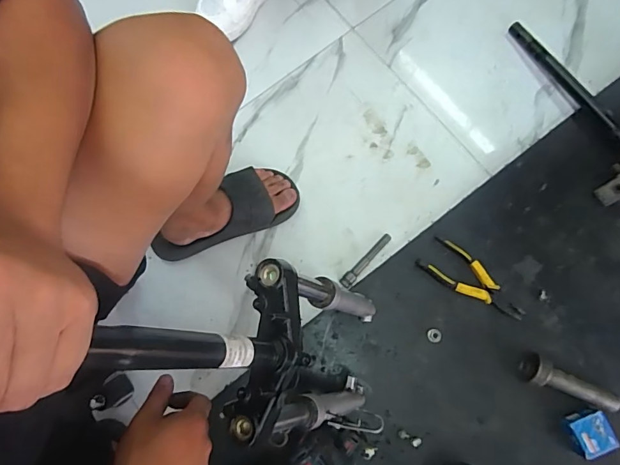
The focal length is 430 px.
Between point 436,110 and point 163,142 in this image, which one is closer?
point 163,142

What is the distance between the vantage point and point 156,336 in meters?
0.282

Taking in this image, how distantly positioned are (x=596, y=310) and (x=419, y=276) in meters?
0.328

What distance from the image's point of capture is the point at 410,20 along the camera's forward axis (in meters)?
0.949

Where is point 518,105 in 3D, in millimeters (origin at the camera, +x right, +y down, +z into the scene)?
(421, -258, 915)

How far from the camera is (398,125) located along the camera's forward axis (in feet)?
2.930

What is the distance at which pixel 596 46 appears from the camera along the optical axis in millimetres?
964

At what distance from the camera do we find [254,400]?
1.400 ft

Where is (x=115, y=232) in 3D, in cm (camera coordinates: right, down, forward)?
(-19.3, 0.0, 41.3)

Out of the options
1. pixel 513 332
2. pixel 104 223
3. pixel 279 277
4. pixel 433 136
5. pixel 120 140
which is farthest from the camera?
pixel 433 136

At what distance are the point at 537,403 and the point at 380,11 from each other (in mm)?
832

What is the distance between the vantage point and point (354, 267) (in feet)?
2.693

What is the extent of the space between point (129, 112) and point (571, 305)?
83.5 centimetres

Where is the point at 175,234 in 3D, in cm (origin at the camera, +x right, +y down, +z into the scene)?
(-23.8, 0.3, 74.5)

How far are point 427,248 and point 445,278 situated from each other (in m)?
0.062

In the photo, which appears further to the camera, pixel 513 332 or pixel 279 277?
pixel 513 332

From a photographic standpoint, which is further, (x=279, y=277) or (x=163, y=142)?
(x=279, y=277)

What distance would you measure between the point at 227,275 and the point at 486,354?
0.494m

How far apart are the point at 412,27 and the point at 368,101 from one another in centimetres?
20.0

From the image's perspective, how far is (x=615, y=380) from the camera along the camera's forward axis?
0.806m

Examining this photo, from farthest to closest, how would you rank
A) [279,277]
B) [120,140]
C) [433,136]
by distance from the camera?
[433,136] > [279,277] > [120,140]

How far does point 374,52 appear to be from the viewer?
93.6 centimetres

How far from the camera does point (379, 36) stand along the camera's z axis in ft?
3.091
